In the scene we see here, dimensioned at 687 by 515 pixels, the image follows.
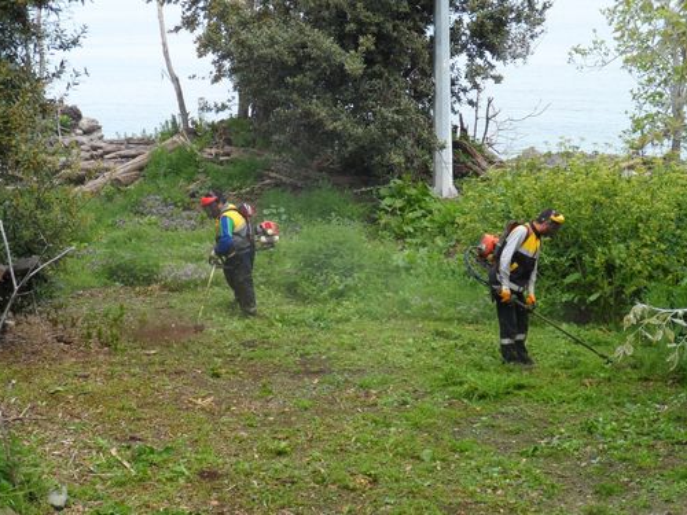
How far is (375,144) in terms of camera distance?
21163 millimetres

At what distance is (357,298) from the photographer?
1590 cm

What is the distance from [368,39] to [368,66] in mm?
877

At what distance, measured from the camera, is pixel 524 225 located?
11.8m

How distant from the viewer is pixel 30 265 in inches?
453

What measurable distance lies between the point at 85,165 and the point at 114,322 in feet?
38.6

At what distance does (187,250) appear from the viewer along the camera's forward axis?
18.9 m

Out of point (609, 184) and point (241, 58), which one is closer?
point (609, 184)

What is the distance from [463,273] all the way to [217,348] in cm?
498

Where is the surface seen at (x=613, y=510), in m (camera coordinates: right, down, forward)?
(2.08, 1.95, 8.14)

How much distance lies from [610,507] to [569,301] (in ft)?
22.9

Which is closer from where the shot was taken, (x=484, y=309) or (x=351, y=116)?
(x=484, y=309)

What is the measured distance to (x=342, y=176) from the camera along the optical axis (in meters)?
22.9

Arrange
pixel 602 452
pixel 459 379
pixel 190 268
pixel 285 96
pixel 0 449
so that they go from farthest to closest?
pixel 285 96 → pixel 190 268 → pixel 459 379 → pixel 602 452 → pixel 0 449

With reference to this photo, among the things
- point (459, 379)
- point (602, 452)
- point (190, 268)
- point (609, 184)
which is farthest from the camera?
point (190, 268)

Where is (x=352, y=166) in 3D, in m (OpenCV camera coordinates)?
(0.19, -1.96, 22.99)

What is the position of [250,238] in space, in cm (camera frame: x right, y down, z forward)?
(-129, -27, 1485)

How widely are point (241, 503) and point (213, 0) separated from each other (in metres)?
18.5

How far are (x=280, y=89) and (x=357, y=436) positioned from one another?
12.6 m

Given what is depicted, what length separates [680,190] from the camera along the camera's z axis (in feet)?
47.4

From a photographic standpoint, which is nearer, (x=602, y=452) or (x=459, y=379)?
(x=602, y=452)

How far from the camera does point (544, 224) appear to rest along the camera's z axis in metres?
11.6

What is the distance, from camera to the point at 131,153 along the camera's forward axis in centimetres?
2631
